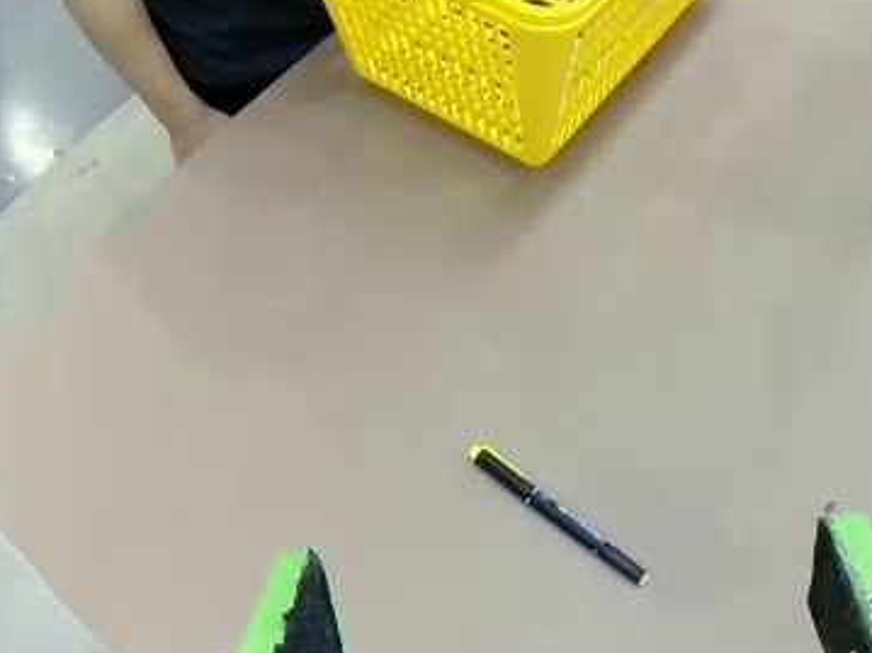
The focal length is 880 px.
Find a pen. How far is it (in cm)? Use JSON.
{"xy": [557, 515], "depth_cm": 51.9}
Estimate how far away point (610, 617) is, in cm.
49.3
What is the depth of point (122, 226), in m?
0.64
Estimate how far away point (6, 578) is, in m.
1.31
